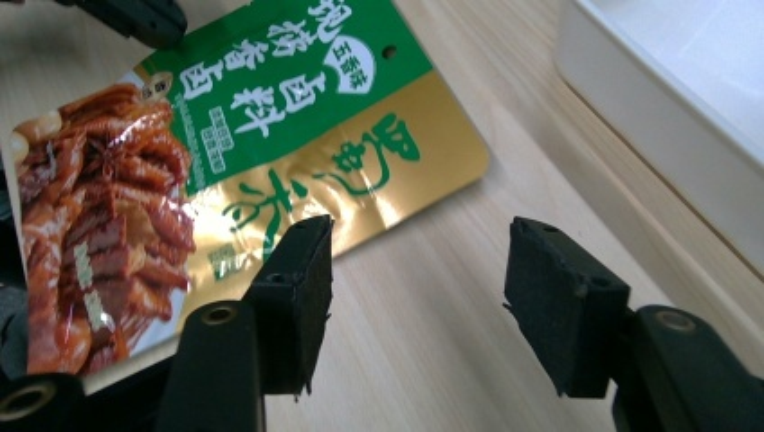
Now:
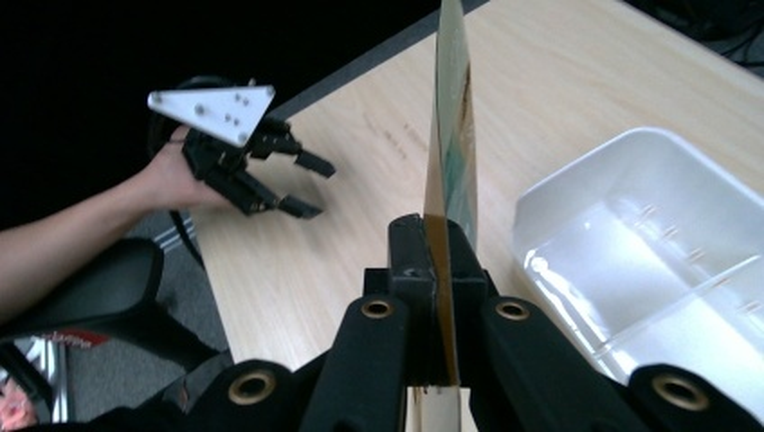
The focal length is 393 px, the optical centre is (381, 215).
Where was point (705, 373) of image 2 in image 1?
out of view
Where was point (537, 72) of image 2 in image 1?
out of view
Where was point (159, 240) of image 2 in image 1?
hidden
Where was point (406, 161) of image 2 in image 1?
out of view
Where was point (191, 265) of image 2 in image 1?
hidden
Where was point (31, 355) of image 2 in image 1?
out of view
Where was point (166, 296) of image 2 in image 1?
hidden
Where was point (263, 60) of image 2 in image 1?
out of view
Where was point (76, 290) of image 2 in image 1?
out of view
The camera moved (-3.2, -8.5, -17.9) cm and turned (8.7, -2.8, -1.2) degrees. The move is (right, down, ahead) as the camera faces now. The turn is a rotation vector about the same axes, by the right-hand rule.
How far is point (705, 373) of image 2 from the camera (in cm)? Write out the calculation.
In image 1: out of view, so can't triangulate
Depth ≈ 29.3 cm
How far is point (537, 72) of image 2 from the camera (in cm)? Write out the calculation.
In image 1: out of view, so can't triangulate
Depth ≈ 46.5 cm
